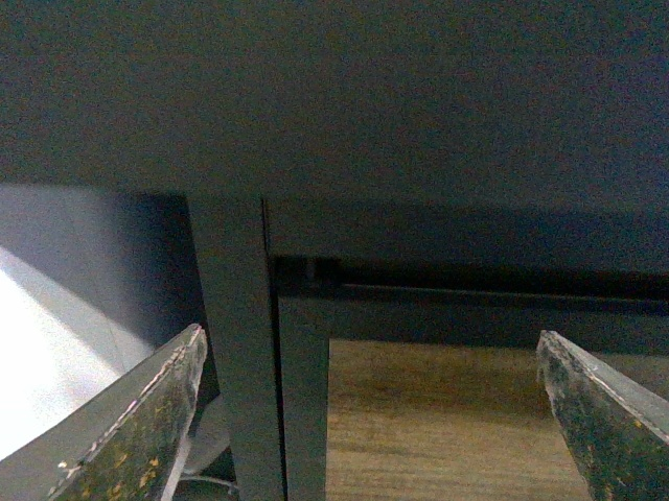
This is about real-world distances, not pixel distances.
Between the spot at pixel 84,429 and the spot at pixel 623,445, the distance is 93mm.
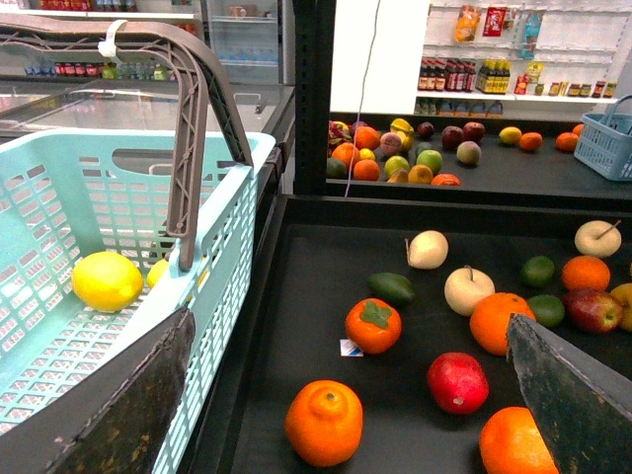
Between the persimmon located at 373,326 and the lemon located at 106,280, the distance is 371mm.
